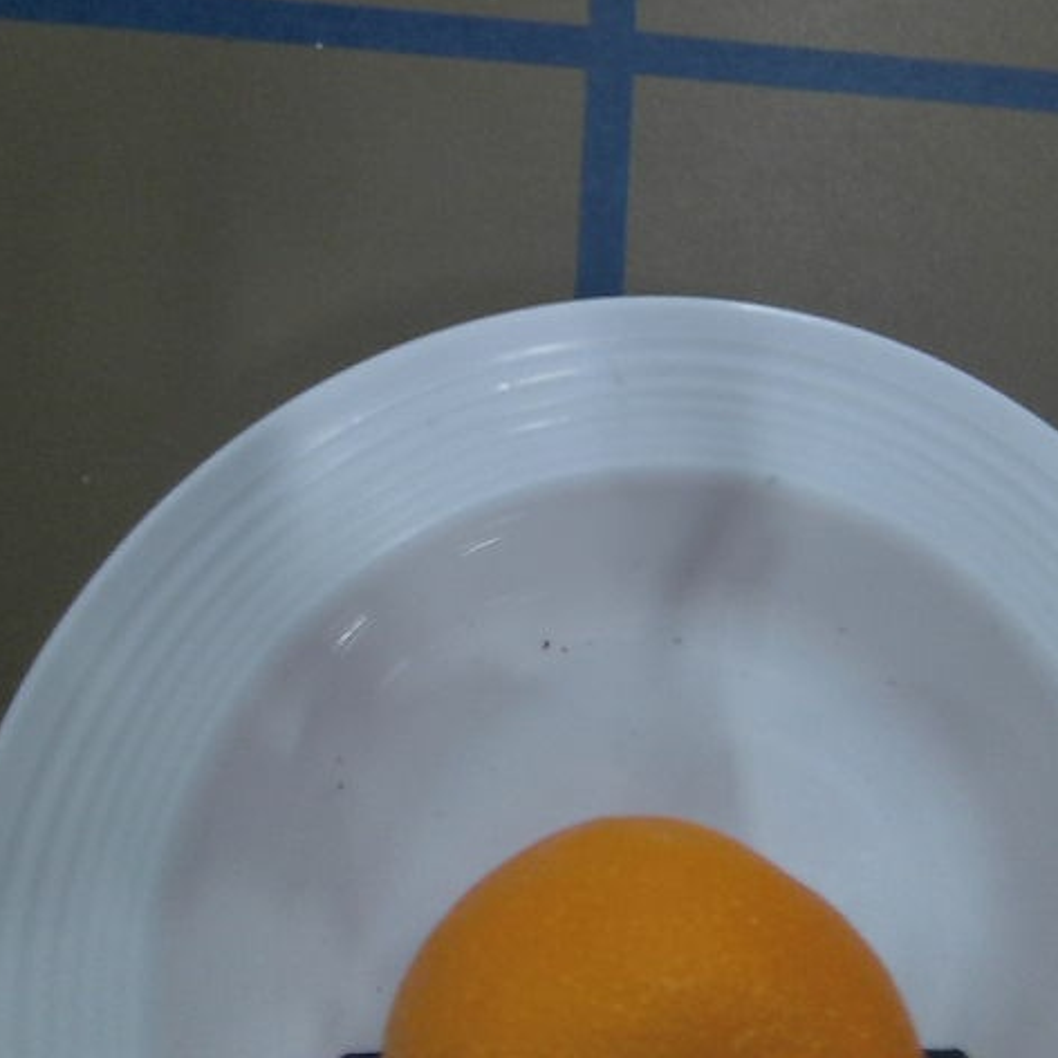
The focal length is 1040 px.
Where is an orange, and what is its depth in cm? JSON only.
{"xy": [630, 935], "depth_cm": 14.6}
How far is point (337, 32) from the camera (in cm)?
21.4
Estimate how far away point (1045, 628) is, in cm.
17.7
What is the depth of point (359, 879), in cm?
18.1
